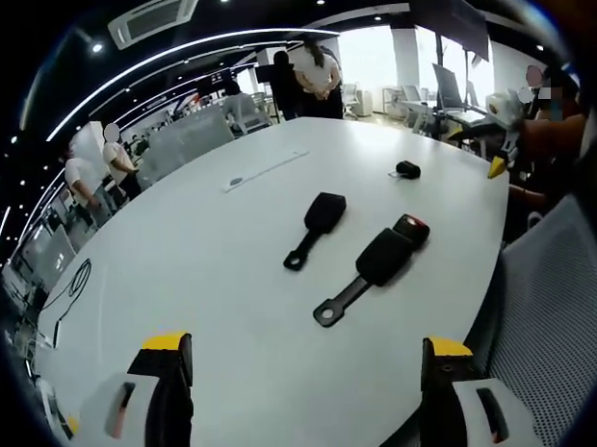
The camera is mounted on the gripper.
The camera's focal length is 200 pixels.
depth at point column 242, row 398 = 16 cm
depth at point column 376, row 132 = 70 cm
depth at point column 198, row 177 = 67 cm
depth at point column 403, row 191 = 38 cm
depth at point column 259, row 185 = 50 cm
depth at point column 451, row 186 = 37 cm
